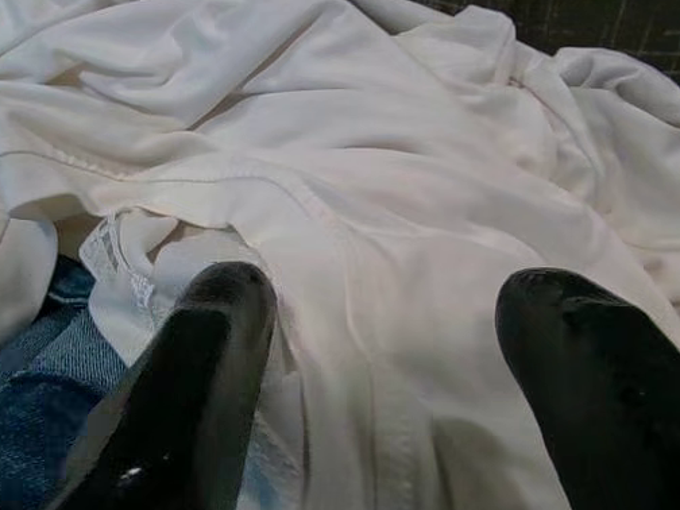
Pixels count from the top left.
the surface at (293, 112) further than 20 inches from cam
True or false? False
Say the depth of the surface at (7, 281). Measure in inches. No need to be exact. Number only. 6
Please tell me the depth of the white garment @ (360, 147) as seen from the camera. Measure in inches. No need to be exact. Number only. 7
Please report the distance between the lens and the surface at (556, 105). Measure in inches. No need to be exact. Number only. 8
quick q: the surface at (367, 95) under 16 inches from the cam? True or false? True
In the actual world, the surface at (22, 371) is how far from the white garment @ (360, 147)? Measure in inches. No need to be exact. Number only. 4
